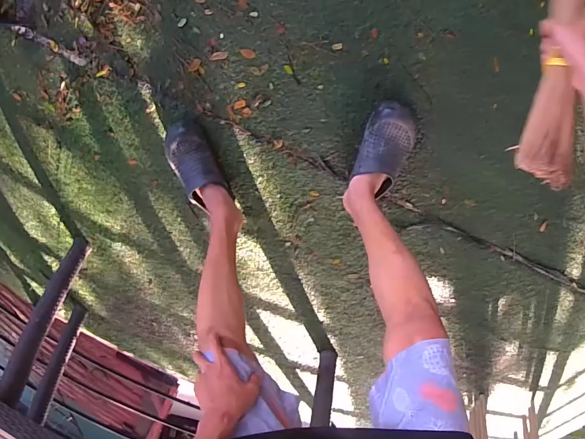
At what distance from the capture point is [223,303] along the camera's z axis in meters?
0.730

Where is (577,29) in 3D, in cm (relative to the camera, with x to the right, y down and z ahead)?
(33.4, -22.9, 35.6)

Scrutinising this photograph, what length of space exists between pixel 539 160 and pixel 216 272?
0.606 metres

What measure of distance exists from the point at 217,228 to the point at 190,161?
16.2cm

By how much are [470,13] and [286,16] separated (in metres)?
0.358

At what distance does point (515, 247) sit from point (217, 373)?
85.3 cm

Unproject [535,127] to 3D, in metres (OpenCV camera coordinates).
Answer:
(0.271, -0.103, 0.388)

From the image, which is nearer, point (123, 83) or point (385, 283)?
point (385, 283)

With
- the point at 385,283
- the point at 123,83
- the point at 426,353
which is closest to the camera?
the point at 426,353

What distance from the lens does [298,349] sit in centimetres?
145.5

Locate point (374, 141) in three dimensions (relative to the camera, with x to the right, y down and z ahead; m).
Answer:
(0.166, -0.161, 0.808)

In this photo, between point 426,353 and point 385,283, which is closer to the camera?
point 426,353

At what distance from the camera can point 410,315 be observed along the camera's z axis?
54.7 cm

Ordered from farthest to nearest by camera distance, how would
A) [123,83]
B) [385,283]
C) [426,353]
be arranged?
[123,83], [385,283], [426,353]

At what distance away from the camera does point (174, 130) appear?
2.852 ft

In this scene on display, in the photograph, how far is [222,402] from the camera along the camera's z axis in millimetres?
501

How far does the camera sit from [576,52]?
35.1cm

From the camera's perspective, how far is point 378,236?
0.729 m

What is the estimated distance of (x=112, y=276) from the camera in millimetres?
1363

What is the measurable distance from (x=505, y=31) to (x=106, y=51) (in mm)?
878

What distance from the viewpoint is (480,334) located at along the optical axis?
1.248 meters

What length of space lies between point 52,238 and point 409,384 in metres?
1.318
